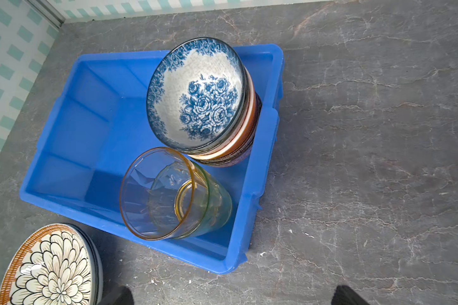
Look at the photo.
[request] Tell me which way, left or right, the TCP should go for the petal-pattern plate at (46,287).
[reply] Left.
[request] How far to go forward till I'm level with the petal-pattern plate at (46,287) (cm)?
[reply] 19.2 cm.
